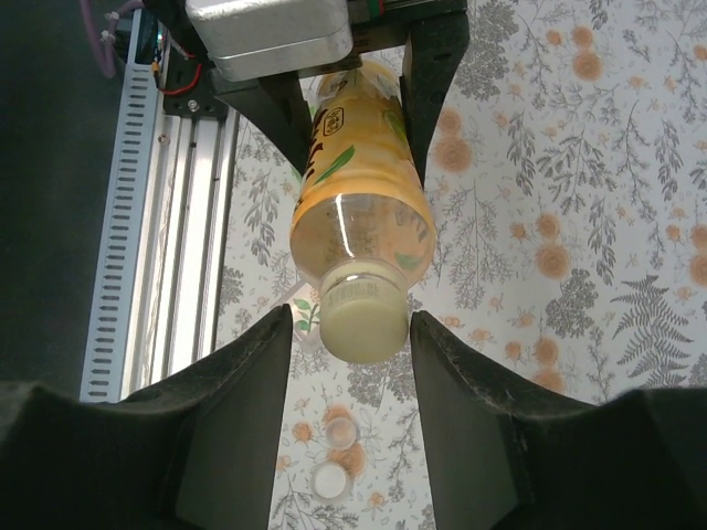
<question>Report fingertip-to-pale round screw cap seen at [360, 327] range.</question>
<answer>0.7 cm</answer>
